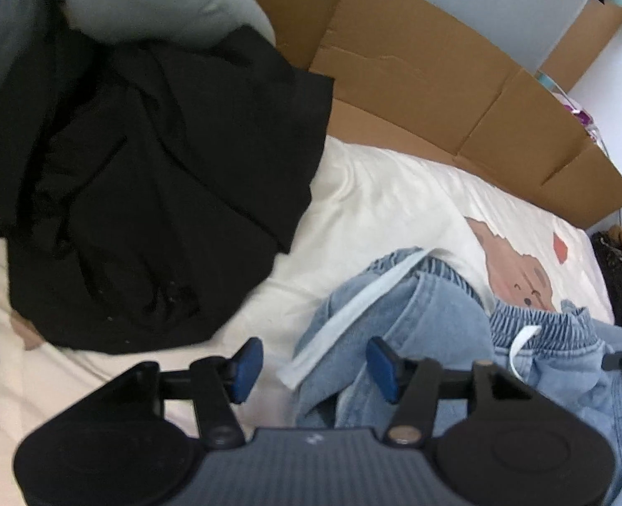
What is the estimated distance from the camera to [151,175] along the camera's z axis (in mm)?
169

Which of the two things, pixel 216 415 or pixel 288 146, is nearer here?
pixel 216 415

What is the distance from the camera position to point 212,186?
186mm

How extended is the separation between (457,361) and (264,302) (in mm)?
128

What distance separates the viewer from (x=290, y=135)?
0.22 meters

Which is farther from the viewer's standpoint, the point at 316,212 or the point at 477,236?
the point at 477,236

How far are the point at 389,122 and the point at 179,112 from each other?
40.4 cm

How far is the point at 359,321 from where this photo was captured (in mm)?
149

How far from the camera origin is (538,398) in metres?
0.06

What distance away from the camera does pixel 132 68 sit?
0.532 ft

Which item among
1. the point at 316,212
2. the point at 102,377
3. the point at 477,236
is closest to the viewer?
the point at 102,377

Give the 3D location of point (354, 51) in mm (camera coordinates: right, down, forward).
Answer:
(66, -315, 406)

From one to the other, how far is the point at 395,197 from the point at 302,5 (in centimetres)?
32.1

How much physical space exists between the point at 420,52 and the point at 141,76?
40.4cm

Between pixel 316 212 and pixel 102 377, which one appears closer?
pixel 102 377

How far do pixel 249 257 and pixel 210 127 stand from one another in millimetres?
90

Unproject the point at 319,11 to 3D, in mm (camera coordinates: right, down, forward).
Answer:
(10, -358, 355)

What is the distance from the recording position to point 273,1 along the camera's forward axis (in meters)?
0.34

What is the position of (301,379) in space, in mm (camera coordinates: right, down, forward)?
(-5, 57, 133)

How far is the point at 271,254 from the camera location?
215 mm

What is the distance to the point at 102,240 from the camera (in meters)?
0.16

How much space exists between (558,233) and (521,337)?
1.391 feet

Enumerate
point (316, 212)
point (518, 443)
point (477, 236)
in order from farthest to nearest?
point (477, 236) → point (316, 212) → point (518, 443)
